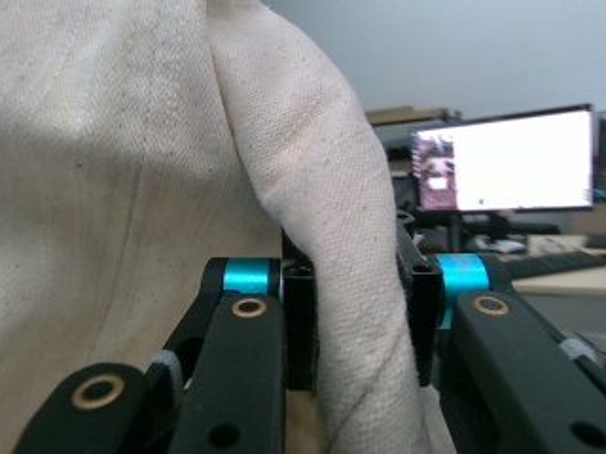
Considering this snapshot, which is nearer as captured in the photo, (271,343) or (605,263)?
(271,343)

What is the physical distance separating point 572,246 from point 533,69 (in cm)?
122.2

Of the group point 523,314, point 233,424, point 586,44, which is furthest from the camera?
point 586,44

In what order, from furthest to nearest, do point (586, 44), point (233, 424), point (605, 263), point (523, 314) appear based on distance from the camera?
1. point (586, 44)
2. point (605, 263)
3. point (523, 314)
4. point (233, 424)

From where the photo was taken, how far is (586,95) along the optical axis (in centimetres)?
213.4

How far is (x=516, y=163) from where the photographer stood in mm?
1490

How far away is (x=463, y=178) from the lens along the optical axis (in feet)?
5.242

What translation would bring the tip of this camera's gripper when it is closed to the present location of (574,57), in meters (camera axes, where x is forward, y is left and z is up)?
(2.006, -1.397, 0.886)

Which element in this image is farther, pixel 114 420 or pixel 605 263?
pixel 605 263

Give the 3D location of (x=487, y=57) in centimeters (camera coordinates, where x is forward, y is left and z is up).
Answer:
(230.6, -103.8, 95.4)

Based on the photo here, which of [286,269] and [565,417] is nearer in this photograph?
[565,417]

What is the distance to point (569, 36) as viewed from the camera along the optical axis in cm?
210.6

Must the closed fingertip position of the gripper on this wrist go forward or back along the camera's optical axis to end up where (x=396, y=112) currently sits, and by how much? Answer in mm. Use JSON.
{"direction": "forward", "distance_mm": 2496}

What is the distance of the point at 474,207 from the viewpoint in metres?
1.594

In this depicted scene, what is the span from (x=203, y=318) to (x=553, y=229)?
1814 millimetres

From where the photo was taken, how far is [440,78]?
8.043 feet

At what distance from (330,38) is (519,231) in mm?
1788

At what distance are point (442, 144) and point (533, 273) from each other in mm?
598

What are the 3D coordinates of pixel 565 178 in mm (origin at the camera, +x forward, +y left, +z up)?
(1423, -910, 168)

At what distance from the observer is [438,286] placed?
0.284ft

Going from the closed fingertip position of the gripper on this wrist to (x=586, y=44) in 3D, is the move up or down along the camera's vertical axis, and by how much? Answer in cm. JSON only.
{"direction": "up", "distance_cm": 93.7}

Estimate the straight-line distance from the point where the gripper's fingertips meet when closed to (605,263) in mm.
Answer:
1533

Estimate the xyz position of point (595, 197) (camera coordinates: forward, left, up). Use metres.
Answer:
(1.446, -1.032, 0.104)

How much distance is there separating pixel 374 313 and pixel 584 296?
1.377 metres

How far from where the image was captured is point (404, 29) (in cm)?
246.8

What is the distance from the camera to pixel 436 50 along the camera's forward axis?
2.420 m

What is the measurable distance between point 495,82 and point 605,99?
0.537 metres
